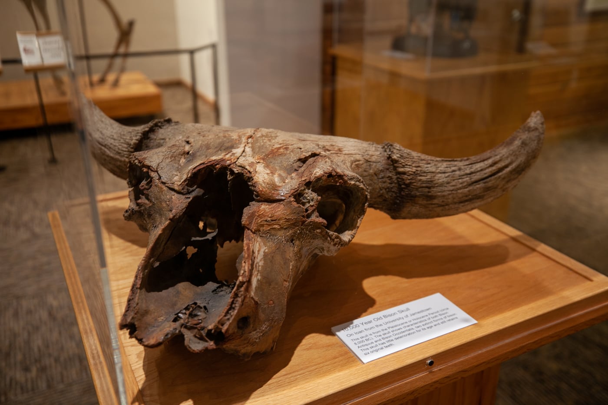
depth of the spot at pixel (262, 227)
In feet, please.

3.5

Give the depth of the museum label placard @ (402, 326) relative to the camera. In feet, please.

3.9

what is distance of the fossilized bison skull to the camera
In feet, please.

3.5

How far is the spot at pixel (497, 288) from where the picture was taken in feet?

4.3

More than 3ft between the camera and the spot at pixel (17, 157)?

yes

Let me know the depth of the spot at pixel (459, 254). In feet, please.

4.6

